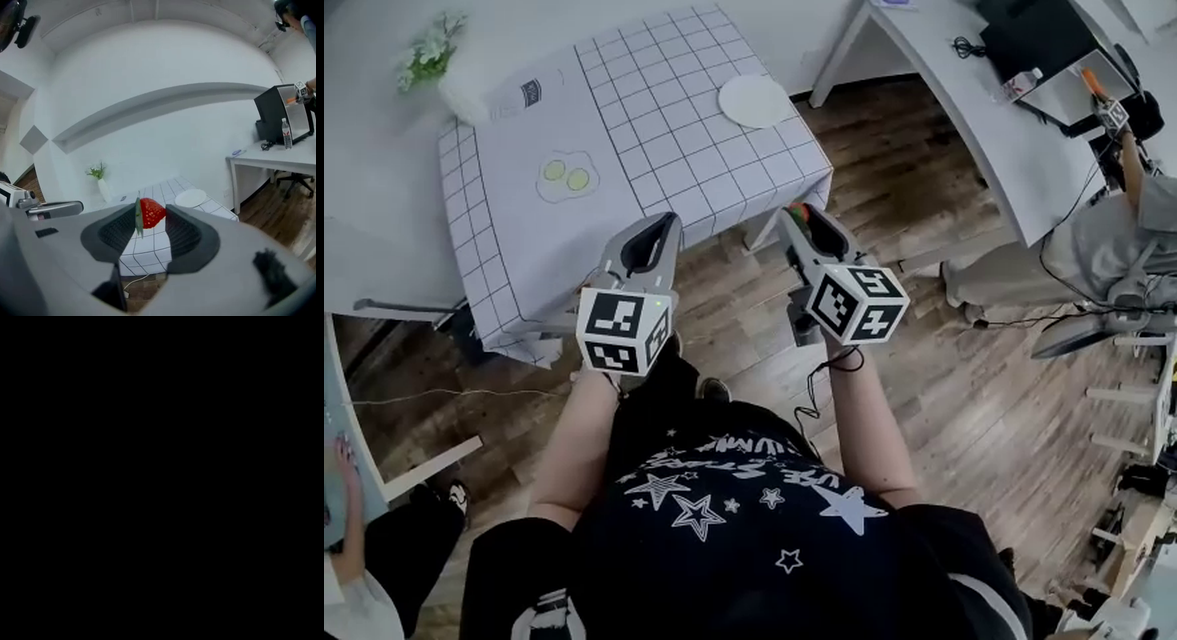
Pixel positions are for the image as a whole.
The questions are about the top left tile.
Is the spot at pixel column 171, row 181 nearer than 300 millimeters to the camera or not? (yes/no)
no
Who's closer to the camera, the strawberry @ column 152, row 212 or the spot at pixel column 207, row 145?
Pretty sure it's the strawberry @ column 152, row 212.
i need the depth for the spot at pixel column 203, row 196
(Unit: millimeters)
It's 399 millimeters away.
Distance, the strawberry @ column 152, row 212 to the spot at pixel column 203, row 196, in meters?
Somewhere around 0.391 meters.
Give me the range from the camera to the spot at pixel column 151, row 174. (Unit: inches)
It's about 31.3 inches away.
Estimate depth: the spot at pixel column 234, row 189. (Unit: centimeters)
It's about 86.4 centimeters away.
